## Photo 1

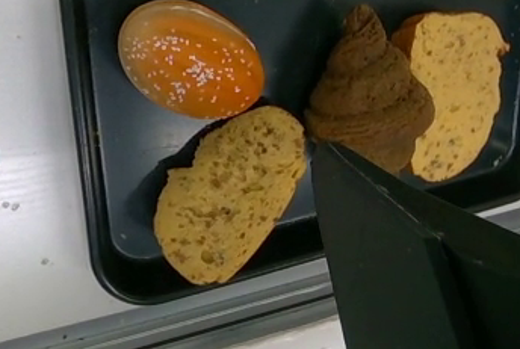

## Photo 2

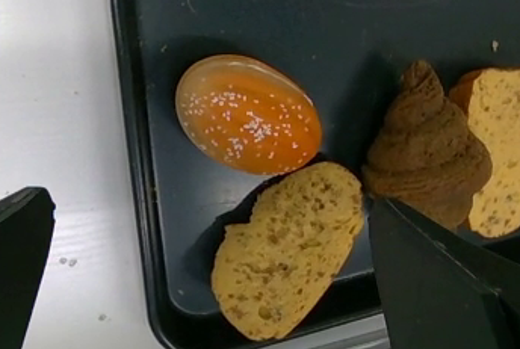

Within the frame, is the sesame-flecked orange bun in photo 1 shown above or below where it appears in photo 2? above
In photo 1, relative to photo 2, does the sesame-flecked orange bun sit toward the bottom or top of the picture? top
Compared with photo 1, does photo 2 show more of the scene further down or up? up
